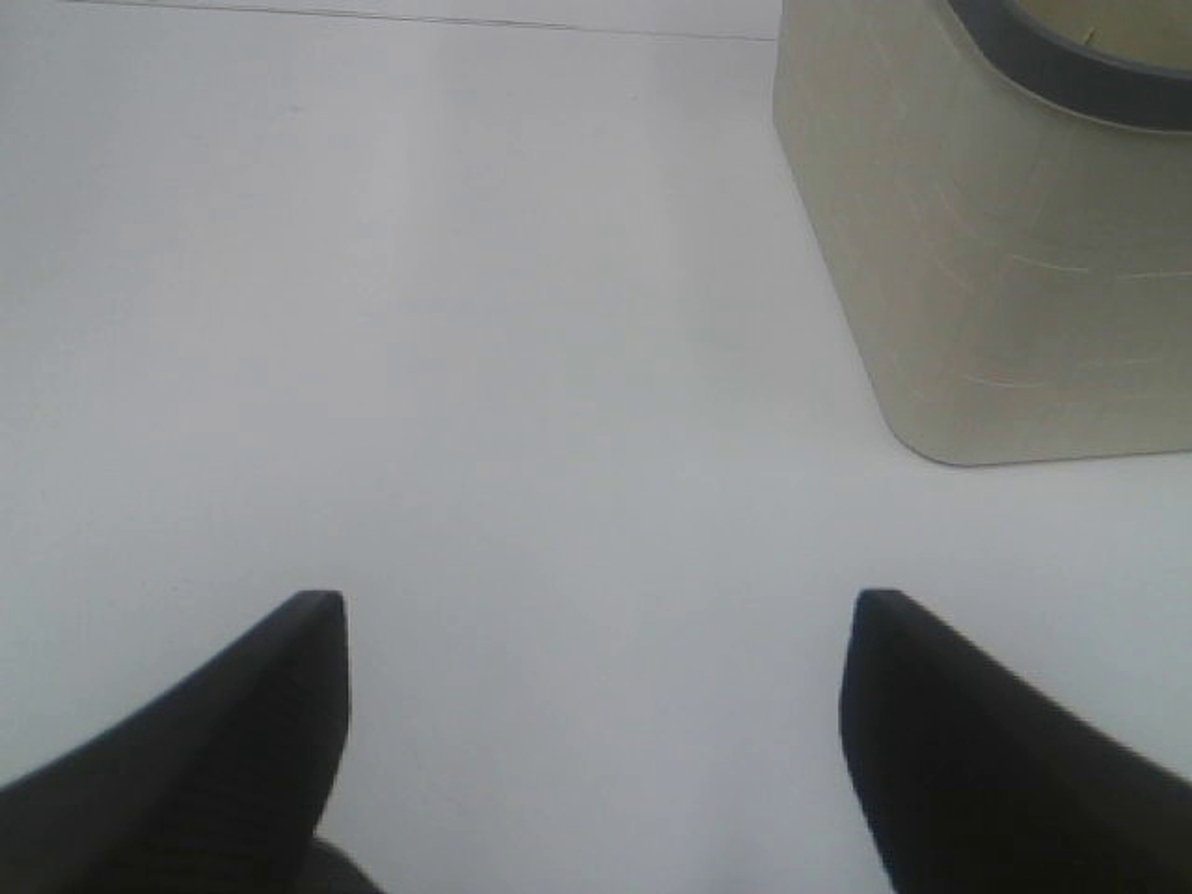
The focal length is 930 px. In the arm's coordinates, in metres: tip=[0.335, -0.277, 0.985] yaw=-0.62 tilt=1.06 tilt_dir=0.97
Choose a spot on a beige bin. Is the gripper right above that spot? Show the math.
Beige bin: at (991, 149)
Where the gripper would land: below the picture
Gap right in the picture ≈ 0.131 m
Gap up in the picture ≈ 0.210 m
Picture right, in the arm's axes = (cos(yaw), sin(yaw)) = (cos(-0.62), sin(-0.62)) = (0.814, -0.581)
Picture up, in the arm's axes = (-sin(yaw), cos(yaw)) = (0.581, 0.814)
Move = gap right * picture right + gap up * picture up = 0.131 * (0.814, -0.581) + 0.210 * (0.581, 0.814) = (0.229, 0.095) m
New position = tip + move = (0.335, -0.277) + (0.229, 0.095) = (0.564, -0.182) m
Length of the move = sqrt(0.229^2 + 0.095^2) = 0.248 m
Lined up (within 0.02 m)? 0.248 >= 0.02, so no
